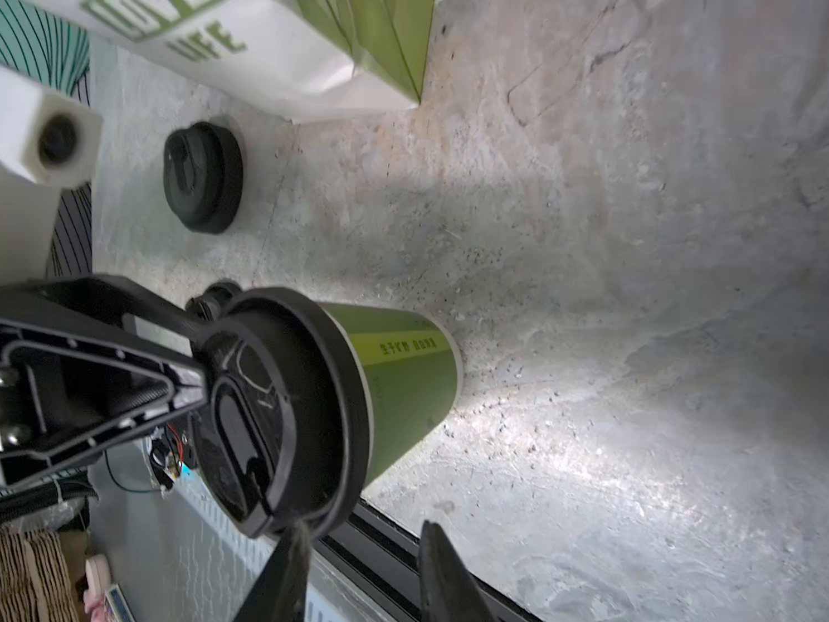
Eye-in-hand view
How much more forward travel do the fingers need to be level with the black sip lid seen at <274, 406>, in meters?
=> Approximately 0.030 m.
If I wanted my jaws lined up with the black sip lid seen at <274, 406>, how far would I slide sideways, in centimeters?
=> Left: 2.5 cm.
